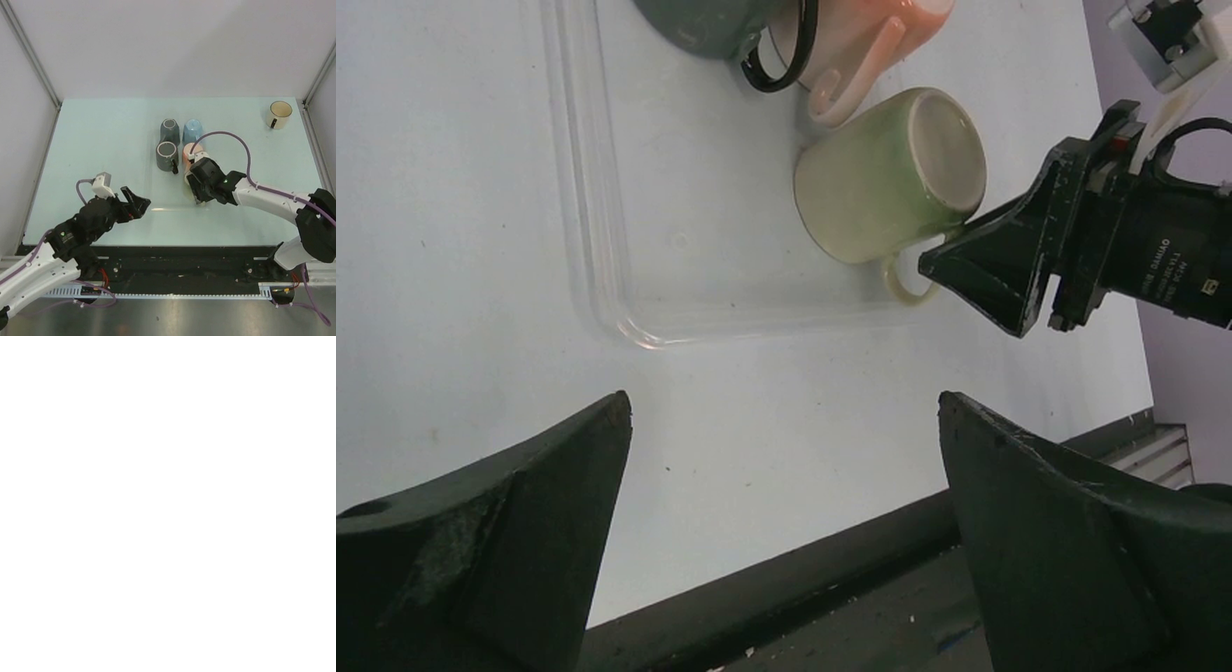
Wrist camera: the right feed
Operator: Given the gripper's current pointing direction, how far ahead of the fingertips is the tray at pixel <595, 210>? Give it in inches. Round it. Spell it out.
Robot: Five inches
Operator: How far left or right of the fingertips is the tray at pixel <595, 210>? Give it in inches. Round it. Spell it out.
Robot: Four inches to the left
